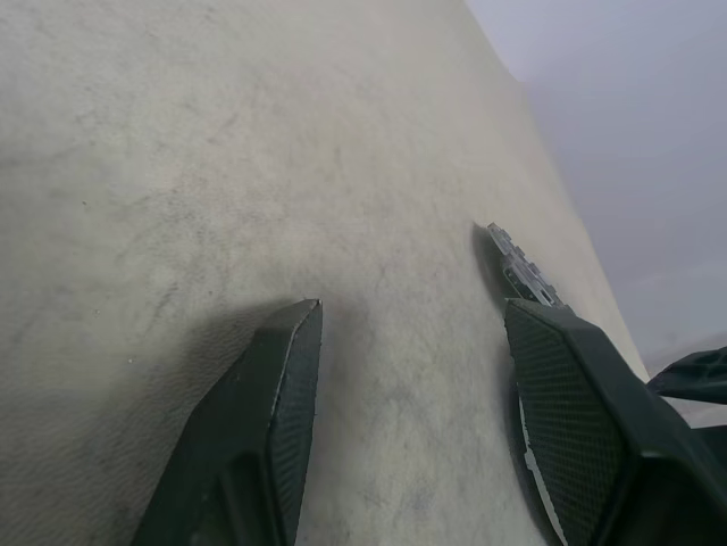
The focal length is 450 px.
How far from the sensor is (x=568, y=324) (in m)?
0.080

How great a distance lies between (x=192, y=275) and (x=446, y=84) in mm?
265

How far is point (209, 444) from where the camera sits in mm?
65

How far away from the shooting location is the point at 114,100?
8.2 cm

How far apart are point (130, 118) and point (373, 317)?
71mm

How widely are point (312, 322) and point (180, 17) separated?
0.080 metres

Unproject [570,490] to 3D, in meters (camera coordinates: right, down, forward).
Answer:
(0.034, 0.035, 0.072)

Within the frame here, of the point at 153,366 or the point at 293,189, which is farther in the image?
the point at 293,189

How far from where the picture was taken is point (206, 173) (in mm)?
93

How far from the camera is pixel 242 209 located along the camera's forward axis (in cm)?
9.7

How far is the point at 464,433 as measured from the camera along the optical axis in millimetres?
130

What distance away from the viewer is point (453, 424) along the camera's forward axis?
5.03 inches

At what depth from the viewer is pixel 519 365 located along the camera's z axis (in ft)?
0.352

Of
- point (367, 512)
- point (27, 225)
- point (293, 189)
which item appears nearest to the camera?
point (27, 225)

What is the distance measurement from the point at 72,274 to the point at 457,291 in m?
0.130

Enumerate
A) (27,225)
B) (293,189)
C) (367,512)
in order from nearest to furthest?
(27,225) → (367,512) → (293,189)

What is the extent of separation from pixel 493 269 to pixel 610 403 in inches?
6.13

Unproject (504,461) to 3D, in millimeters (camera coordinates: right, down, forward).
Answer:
(46, 60, 143)

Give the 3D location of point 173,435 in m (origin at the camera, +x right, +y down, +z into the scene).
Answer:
(-0.028, 0.024, 0.066)

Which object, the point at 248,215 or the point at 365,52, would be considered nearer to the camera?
the point at 248,215

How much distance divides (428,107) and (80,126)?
0.634 ft

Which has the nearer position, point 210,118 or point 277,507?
point 277,507

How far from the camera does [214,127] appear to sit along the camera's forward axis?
100 mm
